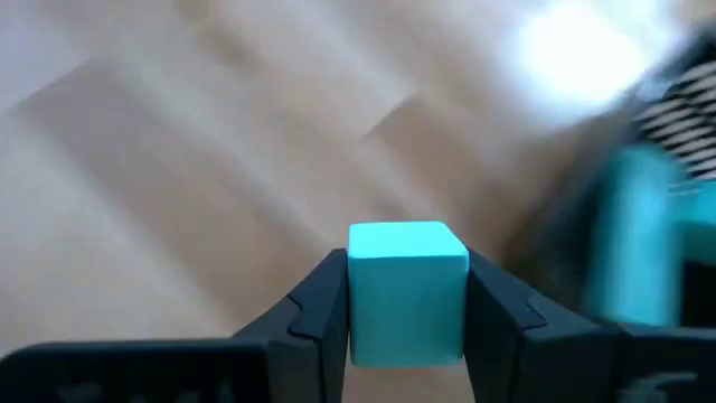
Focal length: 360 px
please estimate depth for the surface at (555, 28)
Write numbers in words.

nine inches

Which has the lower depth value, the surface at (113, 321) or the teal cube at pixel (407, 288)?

the teal cube at pixel (407, 288)

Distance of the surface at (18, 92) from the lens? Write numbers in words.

six inches

